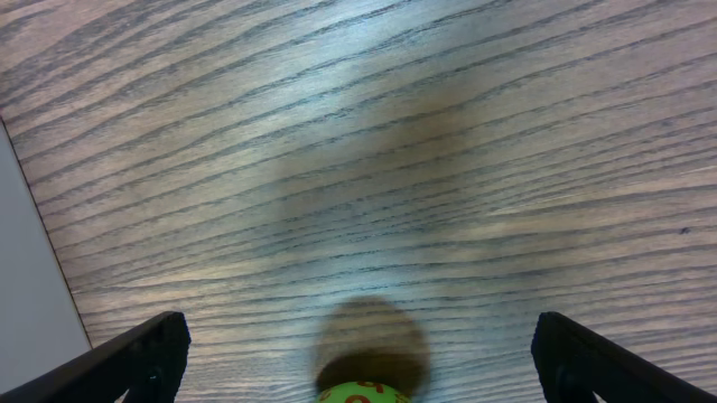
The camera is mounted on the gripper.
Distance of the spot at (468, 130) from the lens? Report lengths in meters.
0.140 meters
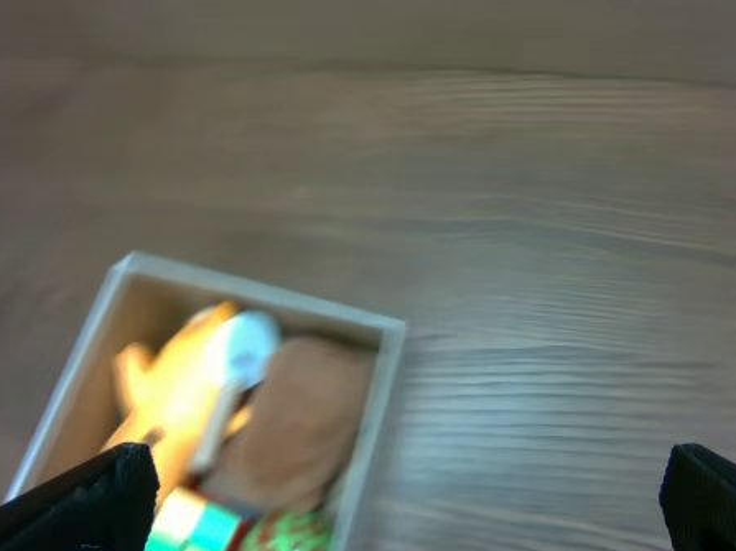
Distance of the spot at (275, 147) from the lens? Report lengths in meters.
0.492 meters
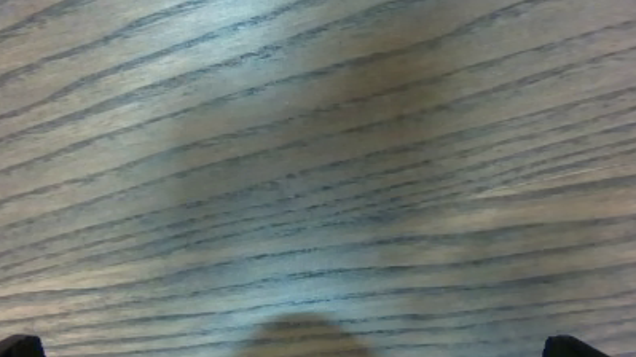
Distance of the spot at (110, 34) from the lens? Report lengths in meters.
0.141 meters
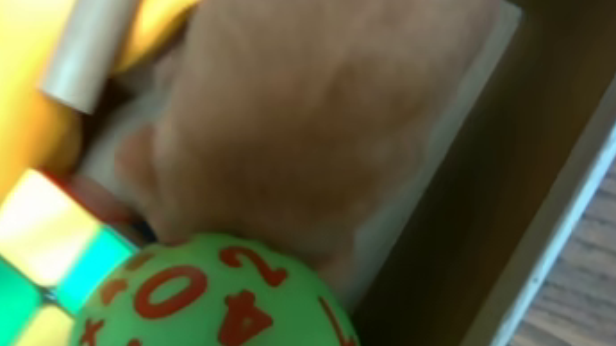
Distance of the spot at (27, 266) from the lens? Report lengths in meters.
0.142 meters
